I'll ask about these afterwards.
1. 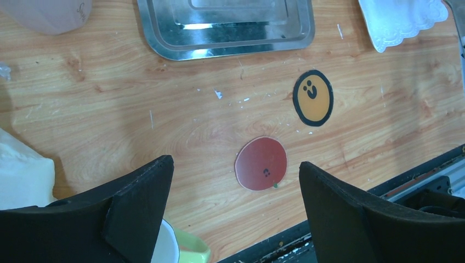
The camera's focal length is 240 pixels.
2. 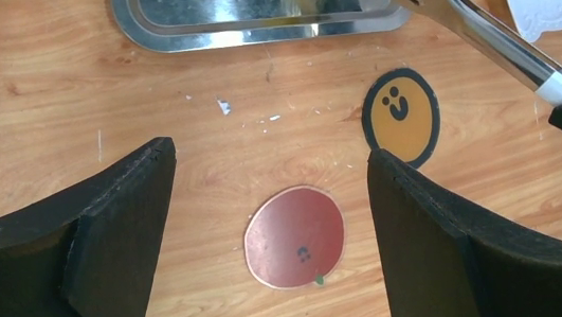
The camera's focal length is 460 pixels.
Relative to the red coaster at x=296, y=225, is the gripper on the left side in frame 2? Yes
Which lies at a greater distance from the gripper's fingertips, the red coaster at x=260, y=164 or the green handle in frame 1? The red coaster
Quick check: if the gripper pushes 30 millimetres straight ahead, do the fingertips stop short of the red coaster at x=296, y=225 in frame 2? Yes
